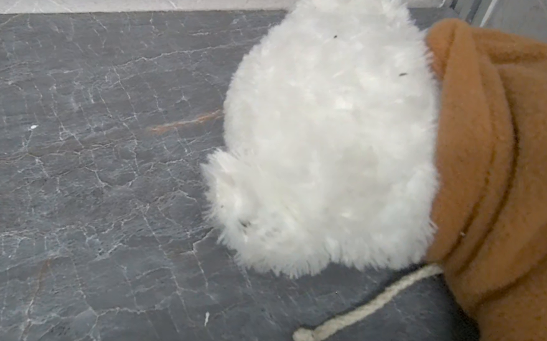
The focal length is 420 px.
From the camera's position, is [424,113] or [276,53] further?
[276,53]

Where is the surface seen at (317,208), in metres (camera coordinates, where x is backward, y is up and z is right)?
(-0.175, -0.015, 0.015)

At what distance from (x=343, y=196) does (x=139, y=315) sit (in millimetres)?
107

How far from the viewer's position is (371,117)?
0.570 ft

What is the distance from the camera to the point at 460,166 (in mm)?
170

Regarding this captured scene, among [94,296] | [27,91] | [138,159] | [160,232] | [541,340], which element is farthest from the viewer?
[27,91]

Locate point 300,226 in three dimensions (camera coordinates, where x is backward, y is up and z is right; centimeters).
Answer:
(-17.6, -2.2, 0.9)

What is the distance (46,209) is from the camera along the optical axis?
0.723ft

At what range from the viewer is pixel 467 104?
17.2 centimetres

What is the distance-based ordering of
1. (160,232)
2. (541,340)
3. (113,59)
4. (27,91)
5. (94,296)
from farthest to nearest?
(113,59)
(27,91)
(160,232)
(94,296)
(541,340)

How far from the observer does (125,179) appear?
245 millimetres

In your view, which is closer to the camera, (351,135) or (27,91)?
(351,135)

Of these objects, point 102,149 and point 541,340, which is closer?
point 541,340

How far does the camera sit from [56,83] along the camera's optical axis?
0.297 meters

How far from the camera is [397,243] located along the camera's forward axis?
0.593ft

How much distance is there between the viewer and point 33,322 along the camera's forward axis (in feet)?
0.583

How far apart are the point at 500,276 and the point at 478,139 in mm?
50

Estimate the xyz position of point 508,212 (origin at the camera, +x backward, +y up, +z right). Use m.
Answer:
(-0.166, -0.014, 0.080)

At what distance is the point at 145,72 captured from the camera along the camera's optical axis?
321 millimetres

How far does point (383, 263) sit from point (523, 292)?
0.154 ft

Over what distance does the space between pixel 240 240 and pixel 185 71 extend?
0.636 ft

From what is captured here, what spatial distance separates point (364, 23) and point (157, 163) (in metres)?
0.140

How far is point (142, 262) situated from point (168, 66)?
0.175 metres
